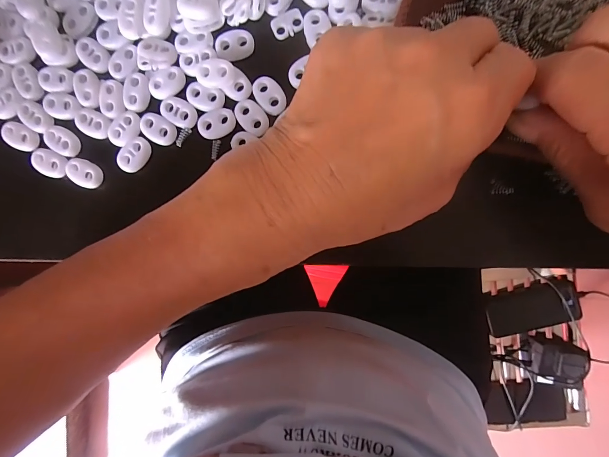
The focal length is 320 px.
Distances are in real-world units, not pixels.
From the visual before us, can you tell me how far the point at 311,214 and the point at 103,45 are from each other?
0.568 feet

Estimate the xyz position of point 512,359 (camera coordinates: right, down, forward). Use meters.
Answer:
(0.383, 0.241, 0.591)

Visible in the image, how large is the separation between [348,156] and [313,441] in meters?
0.201

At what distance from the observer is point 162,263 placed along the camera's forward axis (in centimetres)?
12.9

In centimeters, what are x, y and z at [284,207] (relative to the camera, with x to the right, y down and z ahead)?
(-0.8, -0.8, 12.5)

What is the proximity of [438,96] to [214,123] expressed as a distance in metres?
0.126

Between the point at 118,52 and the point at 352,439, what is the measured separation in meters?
0.297

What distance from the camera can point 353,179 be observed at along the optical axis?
120 millimetres

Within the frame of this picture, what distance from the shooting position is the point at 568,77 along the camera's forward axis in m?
0.125

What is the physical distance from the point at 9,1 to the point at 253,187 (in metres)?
0.207

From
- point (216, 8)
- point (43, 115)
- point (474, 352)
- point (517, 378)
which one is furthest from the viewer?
point (517, 378)

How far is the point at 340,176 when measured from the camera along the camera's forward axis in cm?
12.1

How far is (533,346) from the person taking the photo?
58.2 cm

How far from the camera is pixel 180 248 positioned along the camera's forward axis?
0.128 meters

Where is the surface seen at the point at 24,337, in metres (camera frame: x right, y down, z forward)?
(-0.115, 0.045, 0.133)

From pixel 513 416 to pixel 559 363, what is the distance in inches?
5.41

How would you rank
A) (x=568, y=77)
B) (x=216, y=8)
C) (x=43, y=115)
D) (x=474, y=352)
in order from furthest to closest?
(x=474, y=352) → (x=43, y=115) → (x=216, y=8) → (x=568, y=77)

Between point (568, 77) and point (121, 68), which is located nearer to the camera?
point (568, 77)

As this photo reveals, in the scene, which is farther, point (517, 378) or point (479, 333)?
point (517, 378)

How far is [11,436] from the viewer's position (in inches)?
5.86

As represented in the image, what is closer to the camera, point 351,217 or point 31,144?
point 351,217

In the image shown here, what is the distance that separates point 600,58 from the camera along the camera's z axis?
0.121m

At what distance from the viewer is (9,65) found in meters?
0.198
